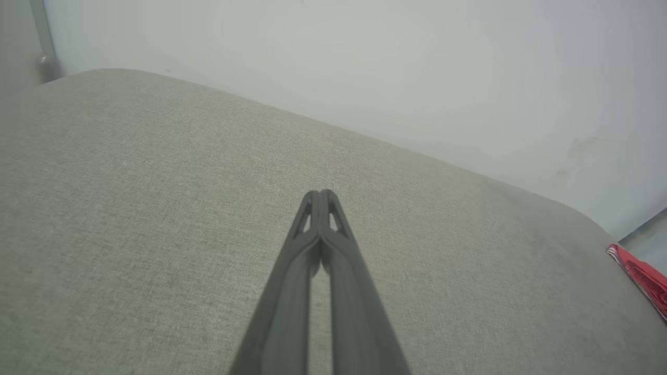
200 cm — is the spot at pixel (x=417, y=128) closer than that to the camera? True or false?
true

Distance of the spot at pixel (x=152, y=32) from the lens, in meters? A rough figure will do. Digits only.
0.55

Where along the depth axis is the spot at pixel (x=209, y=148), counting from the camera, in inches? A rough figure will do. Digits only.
12

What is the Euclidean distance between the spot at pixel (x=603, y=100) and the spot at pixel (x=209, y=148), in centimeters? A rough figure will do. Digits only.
92

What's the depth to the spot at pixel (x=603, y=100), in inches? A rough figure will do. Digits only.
25

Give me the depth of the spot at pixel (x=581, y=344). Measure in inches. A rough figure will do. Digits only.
10

